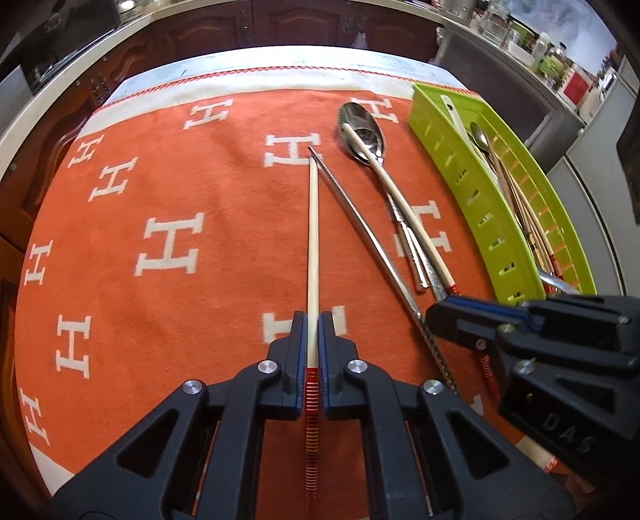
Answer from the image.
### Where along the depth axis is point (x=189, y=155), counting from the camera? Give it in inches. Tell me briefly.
Close to 7.0 inches.

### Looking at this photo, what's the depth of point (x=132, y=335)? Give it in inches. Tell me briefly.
4.5 inches.

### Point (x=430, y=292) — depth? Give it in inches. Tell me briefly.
Depth: 5.7 inches.

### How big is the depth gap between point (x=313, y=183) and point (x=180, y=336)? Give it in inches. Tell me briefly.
About 2.0 inches further away.

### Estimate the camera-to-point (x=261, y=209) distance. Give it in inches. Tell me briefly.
It's roughly 6.3 inches from the lens.

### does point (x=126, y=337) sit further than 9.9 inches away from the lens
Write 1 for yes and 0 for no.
0

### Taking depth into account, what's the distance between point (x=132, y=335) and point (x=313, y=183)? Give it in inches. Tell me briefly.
approx 6.3 inches

